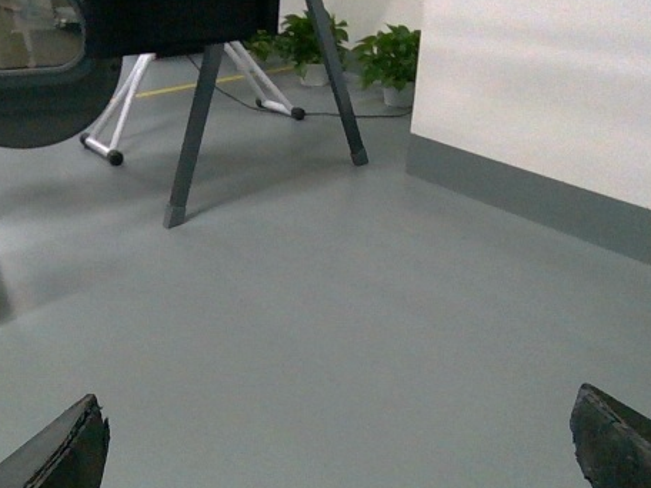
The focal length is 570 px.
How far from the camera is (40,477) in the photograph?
0.238ft

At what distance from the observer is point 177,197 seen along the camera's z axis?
51.42 inches

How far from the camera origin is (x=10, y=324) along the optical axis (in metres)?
1.01

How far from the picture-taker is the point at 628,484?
0.09 m

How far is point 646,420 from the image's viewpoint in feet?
0.29
